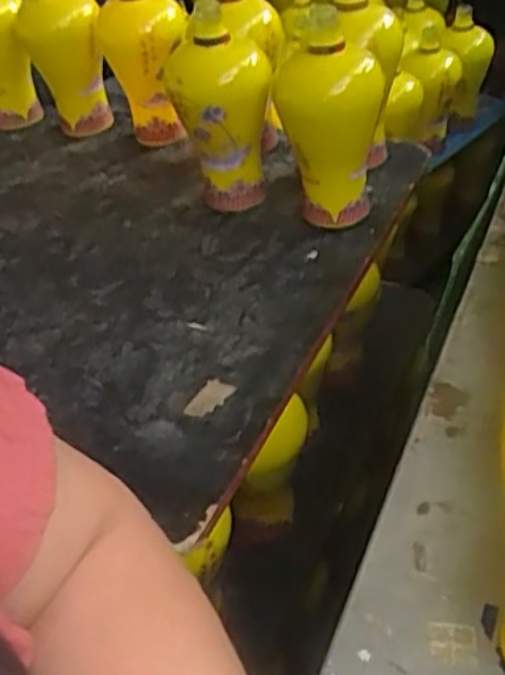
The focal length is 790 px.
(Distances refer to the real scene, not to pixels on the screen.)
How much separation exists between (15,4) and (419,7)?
22.97 inches

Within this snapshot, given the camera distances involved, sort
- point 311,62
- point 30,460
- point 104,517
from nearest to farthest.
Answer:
point 30,460, point 104,517, point 311,62

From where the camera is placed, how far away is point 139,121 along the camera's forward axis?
0.971 meters

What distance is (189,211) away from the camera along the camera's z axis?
89.0 centimetres

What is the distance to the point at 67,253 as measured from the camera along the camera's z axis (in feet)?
2.774

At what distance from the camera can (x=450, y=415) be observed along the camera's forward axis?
1.699 feet

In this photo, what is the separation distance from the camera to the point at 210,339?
0.715 metres

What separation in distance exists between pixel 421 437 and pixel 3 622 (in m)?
0.295

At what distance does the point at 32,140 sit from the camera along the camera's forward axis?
3.432 ft

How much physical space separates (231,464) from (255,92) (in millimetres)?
368

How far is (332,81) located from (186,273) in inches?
9.20

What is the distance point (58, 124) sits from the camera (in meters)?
1.045

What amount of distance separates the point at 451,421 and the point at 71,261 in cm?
47.5

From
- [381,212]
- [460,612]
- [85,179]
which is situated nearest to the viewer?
[460,612]

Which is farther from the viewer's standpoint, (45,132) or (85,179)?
(45,132)

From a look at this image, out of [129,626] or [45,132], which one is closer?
[129,626]

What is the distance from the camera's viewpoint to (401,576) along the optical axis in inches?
16.85

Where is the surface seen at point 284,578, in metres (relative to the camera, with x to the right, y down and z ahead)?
(0.035, 0.262, 0.863)

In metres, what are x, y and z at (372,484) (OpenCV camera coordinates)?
(0.148, 0.181, 0.974)

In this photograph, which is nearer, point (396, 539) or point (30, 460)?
point (30, 460)

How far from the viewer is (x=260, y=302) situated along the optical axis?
74.7 cm

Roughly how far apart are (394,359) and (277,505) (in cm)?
36.4

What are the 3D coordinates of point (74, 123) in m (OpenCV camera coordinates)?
(-0.222, -0.267, 0.997)
